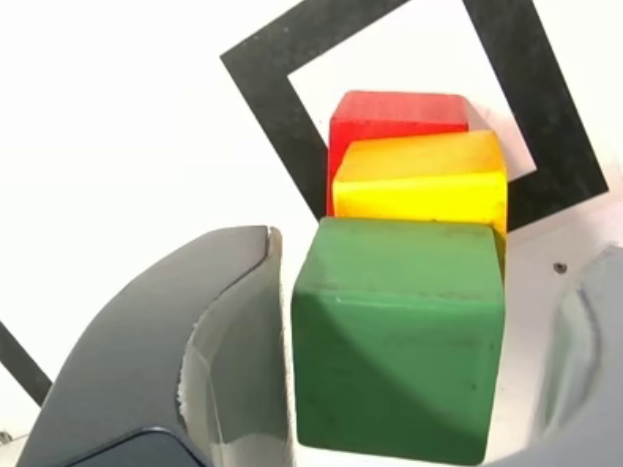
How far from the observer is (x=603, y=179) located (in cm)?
21.7

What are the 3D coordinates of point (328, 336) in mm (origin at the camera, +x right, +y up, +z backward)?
(3, -20, -116)

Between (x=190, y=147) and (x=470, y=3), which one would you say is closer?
(x=470, y=3)

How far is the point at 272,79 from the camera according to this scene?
0.223 metres

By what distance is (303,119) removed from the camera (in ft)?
0.745

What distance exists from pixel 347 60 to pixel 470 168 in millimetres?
84

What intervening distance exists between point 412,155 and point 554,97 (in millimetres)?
74

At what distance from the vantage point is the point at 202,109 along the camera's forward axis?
232 millimetres

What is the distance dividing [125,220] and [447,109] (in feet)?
0.455

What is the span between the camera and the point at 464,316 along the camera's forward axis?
11.0 centimetres

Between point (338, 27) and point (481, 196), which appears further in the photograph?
point (338, 27)

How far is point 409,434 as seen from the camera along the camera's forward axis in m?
0.119

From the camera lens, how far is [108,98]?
0.777 feet

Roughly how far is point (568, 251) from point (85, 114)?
19.0cm

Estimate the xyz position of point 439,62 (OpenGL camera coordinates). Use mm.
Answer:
(42, 56, -211)

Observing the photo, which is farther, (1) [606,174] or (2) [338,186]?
(1) [606,174]

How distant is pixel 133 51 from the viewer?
8.96 inches
